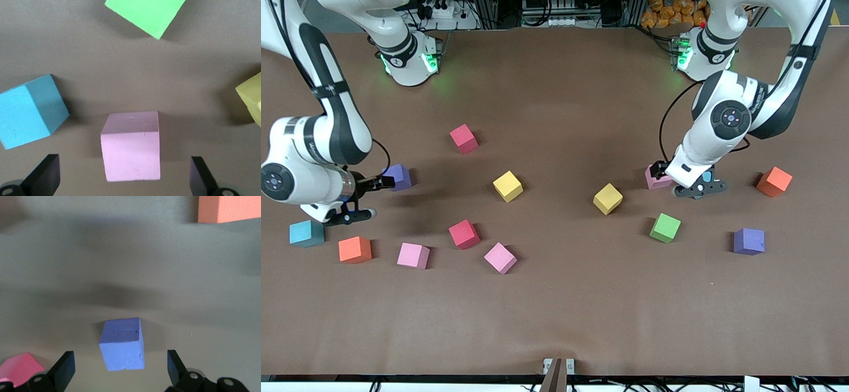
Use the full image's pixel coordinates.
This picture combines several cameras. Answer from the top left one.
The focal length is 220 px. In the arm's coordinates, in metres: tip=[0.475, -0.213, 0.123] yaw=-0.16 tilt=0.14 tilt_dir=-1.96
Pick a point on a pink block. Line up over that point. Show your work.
Pink block: at (130, 146)
Spot straight below the gripper: (134, 108)
Gap right in the picture ≈ -0.001 m
Gap up in the picture ≈ -0.023 m
Picture right, in the arm's axes = (cos(yaw), sin(yaw)) = (cos(-0.16), sin(-0.16)) = (0.987, -0.159)
Picture up, in the arm's axes = (-sin(yaw), cos(yaw)) = (0.159, 0.987)
Move = gap right · picture right + gap up · picture up = -0.001 · (0.987, -0.159) + (-0.023) · (0.159, 0.987) = (-0.005, -0.023) m
Goal = tip + move = (0.475, -0.213) + (-0.005, -0.023) = (0.470, -0.236) m
Distance to move = √((-0.005)² + (-0.023)²) = 0.024 m
Lined up before the move (within 0.02 m)? 0.024 ≥ 0.02, so no
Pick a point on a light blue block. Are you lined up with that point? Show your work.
Light blue block: at (24, 110)
Spot straight below the gripper: (134, 108)
Gap right in the picture ≈ -0.114 m
Gap up in the picture ≈ 0.019 m
Picture right, in the arm's axes = (cos(yaw), sin(yaw)) = (cos(-0.16), sin(-0.16)) = (0.987, -0.159)
Picture up, in the arm's axes = (-sin(yaw), cos(yaw)) = (0.159, 0.987)
Move = gap right · picture right + gap up · picture up = -0.114 · (0.987, -0.159) + 0.019 · (0.159, 0.987) = (-0.109, 0.037) m
Goal = tip + move = (0.475, -0.213) + (-0.109, 0.037) = (0.366, -0.176) m
Distance to move = √((-0.109)² + 0.037²) = 0.115 m
Lined up (within 0.02 m)? 0.115 ≥ 0.02, so no
